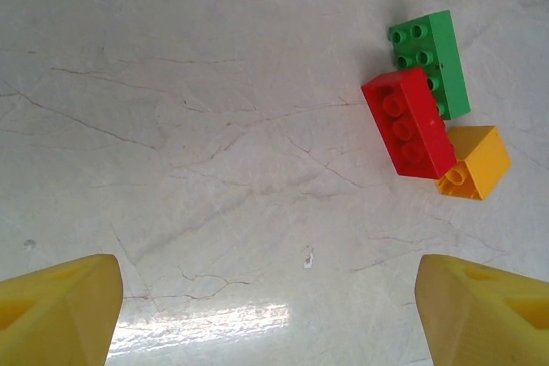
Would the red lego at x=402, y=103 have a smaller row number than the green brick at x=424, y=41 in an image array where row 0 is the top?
No
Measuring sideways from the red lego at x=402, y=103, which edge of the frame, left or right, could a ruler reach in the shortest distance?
Right
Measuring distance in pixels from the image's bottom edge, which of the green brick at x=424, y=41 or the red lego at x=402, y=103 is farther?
The green brick
